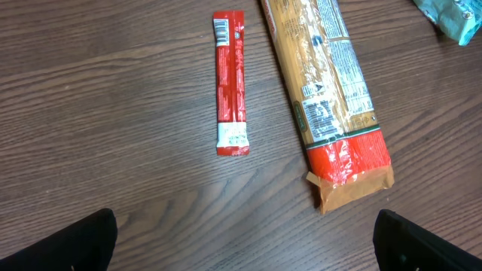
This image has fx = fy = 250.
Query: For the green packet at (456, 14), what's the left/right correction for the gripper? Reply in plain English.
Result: Measured sideways from the fingers, the position of the green packet at (456, 14) is 0.252 m right.
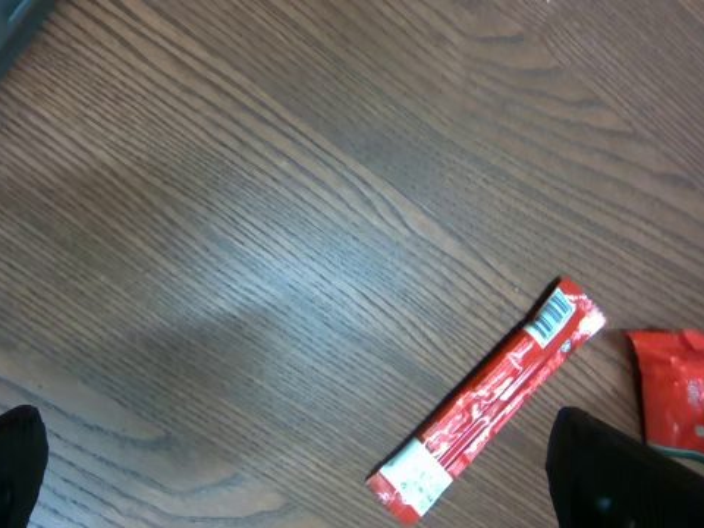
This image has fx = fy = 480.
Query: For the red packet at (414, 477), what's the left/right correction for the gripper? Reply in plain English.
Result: Measured sideways from the fingers, the position of the red packet at (414, 477) is 0.062 m right.
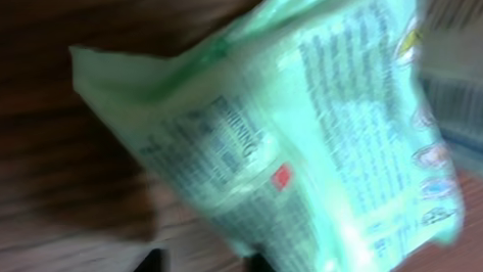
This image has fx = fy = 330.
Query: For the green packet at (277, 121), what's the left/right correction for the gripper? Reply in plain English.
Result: Measured sideways from the fingers, the position of the green packet at (277, 121) is 0.018 m right.
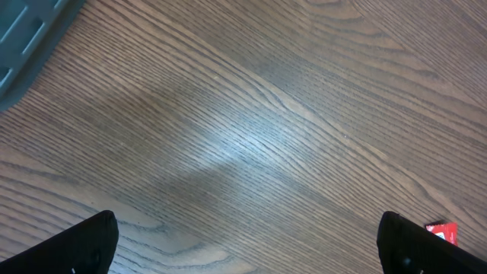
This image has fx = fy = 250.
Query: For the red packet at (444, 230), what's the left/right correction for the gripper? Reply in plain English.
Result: Measured sideways from the fingers, the position of the red packet at (444, 230) is 0.230 m right.
